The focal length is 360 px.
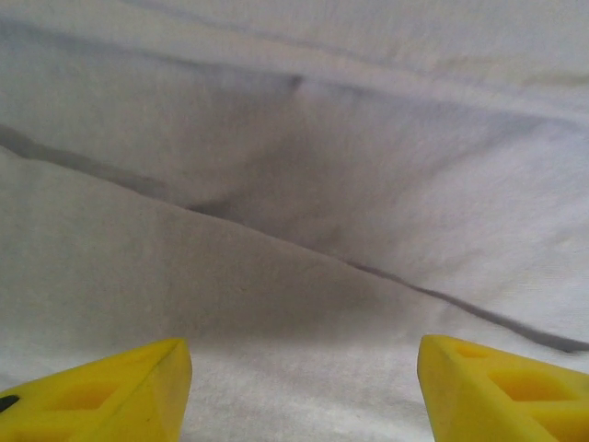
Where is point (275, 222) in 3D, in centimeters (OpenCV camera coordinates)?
(-0.8, 0.0, 12.5)

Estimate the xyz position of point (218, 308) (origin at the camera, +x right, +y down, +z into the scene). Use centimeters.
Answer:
(-2.8, 3.0, 12.5)

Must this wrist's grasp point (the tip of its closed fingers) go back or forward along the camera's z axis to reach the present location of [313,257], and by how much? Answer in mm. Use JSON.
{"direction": "forward", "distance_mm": 33}

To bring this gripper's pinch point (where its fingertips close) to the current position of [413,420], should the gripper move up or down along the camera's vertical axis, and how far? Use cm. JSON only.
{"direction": "down", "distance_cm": 3.9}

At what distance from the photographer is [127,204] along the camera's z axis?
0.121m

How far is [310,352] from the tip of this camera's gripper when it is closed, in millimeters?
36

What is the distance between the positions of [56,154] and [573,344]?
19.9 cm

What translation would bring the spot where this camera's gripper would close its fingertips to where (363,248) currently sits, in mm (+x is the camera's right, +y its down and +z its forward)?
(22, -25, 34)

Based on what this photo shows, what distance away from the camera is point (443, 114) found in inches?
5.07

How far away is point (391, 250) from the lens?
0.129 metres

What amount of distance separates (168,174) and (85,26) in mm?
56

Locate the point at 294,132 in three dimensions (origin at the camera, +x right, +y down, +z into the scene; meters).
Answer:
(-0.001, -0.031, 0.125)

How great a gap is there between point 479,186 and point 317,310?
7.4 cm

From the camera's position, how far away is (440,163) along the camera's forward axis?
0.129 m

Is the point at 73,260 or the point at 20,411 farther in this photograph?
the point at 73,260

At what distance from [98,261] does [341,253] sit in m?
0.084

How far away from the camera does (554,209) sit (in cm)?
13.3

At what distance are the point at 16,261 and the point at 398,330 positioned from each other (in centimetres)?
13.4

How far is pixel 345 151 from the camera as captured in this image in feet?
0.415

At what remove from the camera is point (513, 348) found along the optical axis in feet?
0.436

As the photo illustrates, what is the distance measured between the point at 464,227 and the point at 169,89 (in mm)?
115

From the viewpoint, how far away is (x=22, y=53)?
0.385ft

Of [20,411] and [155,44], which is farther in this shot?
[155,44]

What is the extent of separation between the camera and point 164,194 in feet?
0.401
